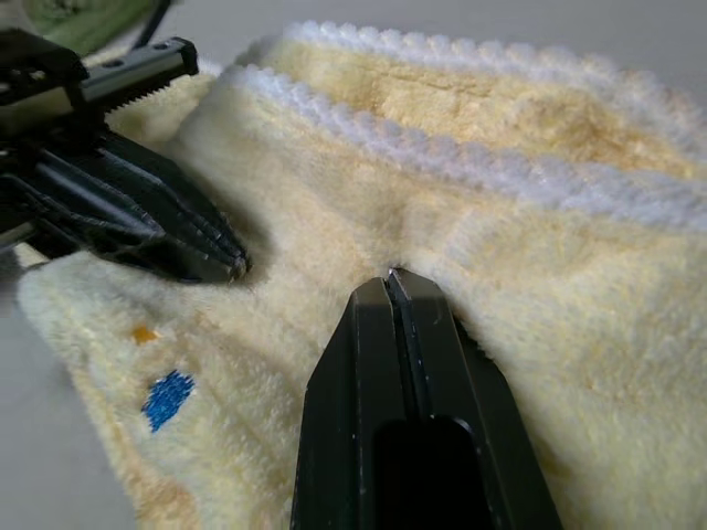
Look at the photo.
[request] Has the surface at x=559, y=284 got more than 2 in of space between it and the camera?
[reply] Yep
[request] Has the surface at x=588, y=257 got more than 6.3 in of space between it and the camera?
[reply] Nope
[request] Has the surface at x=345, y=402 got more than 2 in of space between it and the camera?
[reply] Yep
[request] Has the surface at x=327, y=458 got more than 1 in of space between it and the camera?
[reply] Yep
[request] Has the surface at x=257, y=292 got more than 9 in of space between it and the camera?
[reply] Nope
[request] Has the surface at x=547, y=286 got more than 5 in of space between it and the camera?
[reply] Nope
